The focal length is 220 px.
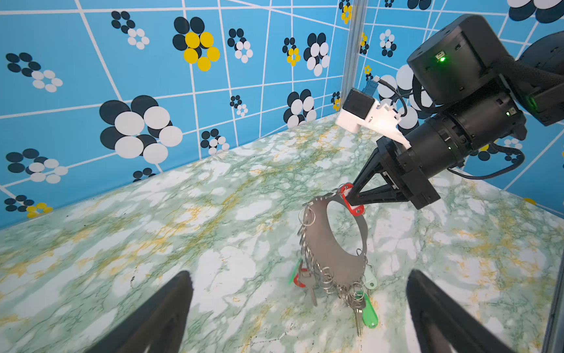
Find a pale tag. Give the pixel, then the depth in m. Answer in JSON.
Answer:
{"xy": [371, 280], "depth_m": 0.362}

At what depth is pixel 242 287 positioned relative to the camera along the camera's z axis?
0.38m

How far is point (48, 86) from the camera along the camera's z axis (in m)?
0.43

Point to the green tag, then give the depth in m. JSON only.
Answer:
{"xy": [369, 314], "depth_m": 0.334}

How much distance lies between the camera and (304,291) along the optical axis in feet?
1.21

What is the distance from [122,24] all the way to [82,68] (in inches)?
4.44

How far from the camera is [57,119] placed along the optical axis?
18.26 inches

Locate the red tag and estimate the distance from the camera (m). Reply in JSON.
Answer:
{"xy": [357, 211], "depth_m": 0.315}

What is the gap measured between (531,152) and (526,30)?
0.28 meters

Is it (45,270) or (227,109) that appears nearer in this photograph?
(45,270)

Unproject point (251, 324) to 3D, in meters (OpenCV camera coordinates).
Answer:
(-0.041, 0.197, 0.339)

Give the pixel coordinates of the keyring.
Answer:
(327, 245)

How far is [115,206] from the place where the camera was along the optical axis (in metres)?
0.52

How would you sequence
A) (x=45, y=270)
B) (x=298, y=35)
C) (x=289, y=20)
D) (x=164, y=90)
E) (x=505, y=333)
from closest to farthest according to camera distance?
1. (x=505, y=333)
2. (x=45, y=270)
3. (x=164, y=90)
4. (x=289, y=20)
5. (x=298, y=35)

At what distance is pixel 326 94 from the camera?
2.786 ft

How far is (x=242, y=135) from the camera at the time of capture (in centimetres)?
72.4

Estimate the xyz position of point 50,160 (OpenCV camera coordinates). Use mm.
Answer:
(-479, -35, 491)

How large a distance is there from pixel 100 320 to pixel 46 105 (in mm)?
384

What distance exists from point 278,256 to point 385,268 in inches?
7.55

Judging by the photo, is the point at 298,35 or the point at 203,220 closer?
the point at 203,220

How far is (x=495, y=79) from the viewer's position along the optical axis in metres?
0.20
